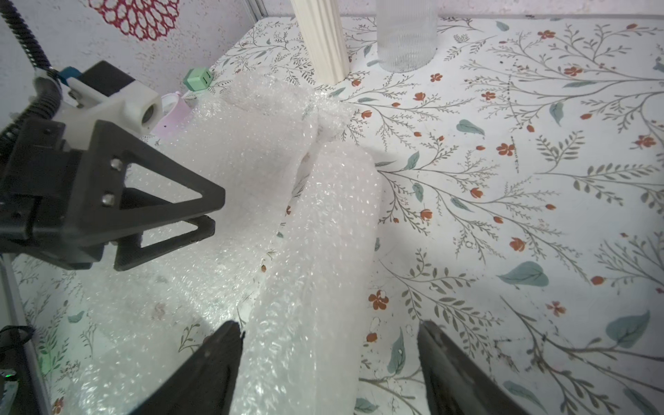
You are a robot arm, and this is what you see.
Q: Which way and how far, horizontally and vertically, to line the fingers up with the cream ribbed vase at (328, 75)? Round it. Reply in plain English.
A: Needs 0 inches to the left and 4 inches up to point at the cream ribbed vase at (328, 75).
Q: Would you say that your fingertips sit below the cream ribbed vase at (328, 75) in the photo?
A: Yes.
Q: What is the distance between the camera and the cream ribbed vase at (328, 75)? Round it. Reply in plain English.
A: 15 inches.
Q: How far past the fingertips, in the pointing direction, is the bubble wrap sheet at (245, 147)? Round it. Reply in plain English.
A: 12 inches along the approach axis.
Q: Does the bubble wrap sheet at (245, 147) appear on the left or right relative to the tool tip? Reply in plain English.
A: Left!
